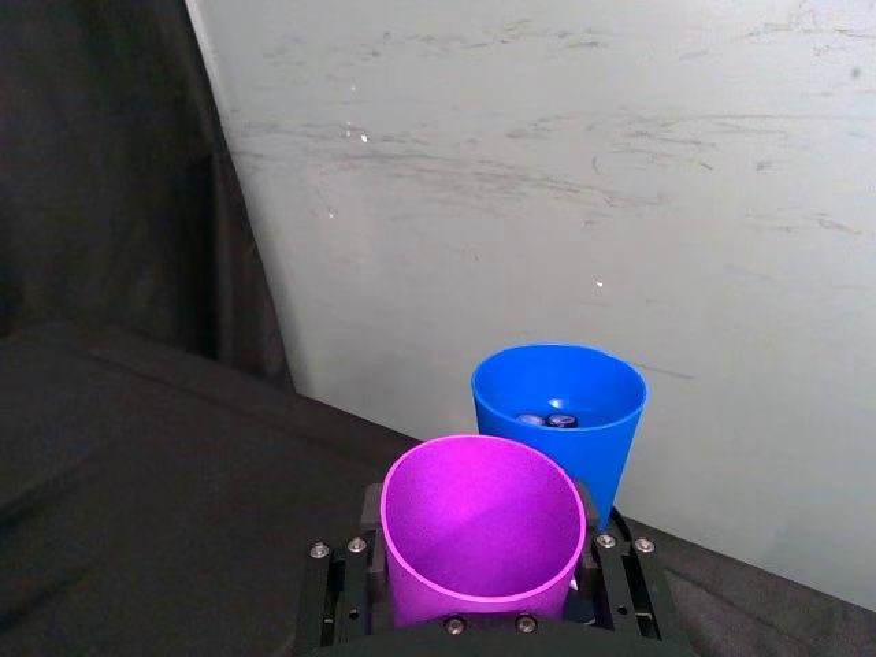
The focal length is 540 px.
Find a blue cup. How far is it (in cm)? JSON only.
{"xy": [537, 379], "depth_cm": 22.9}
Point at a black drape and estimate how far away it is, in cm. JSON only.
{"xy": [126, 232], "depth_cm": 73.1}
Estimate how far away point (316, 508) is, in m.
0.387
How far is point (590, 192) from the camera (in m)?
0.548
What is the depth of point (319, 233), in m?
0.820
